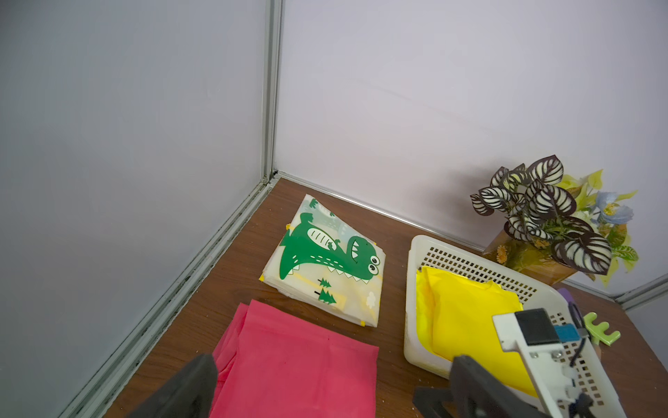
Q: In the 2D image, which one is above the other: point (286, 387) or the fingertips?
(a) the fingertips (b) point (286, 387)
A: (a) the fingertips
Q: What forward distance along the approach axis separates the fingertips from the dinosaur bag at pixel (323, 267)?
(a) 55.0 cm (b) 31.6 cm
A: (b) 31.6 cm
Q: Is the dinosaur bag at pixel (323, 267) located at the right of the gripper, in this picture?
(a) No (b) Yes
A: (a) No
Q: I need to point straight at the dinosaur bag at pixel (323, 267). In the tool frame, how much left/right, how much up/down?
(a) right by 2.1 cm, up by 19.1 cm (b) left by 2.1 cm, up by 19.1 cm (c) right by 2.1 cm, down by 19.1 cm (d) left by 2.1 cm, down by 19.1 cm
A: (d) left by 2.1 cm, down by 19.1 cm
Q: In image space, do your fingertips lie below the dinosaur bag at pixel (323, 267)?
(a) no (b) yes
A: (b) yes
